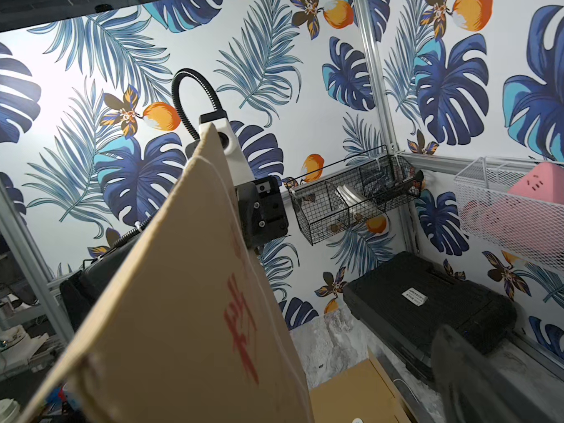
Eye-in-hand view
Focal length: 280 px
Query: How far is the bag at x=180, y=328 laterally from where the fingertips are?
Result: 1.5 in left, roughly.
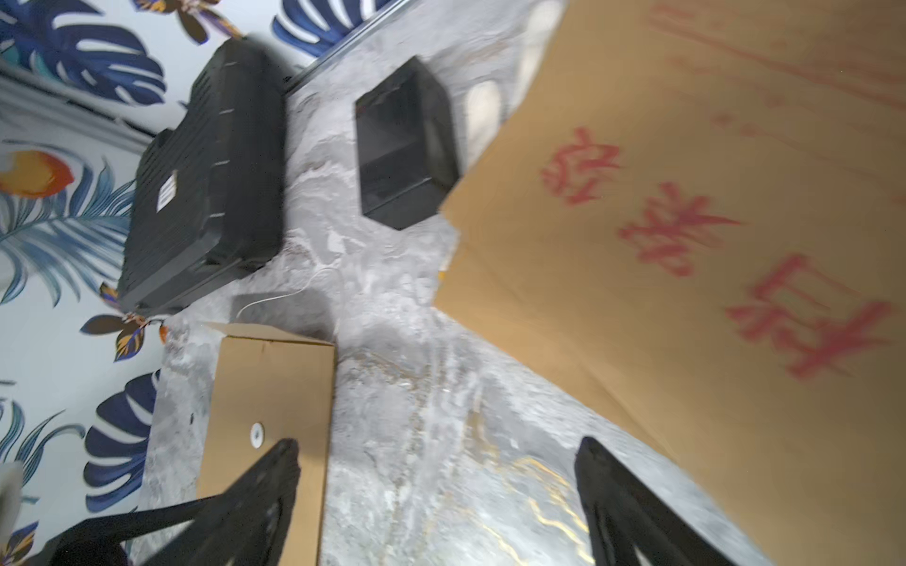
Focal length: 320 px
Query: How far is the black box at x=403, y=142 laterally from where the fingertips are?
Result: 1.1 in left, roughly.
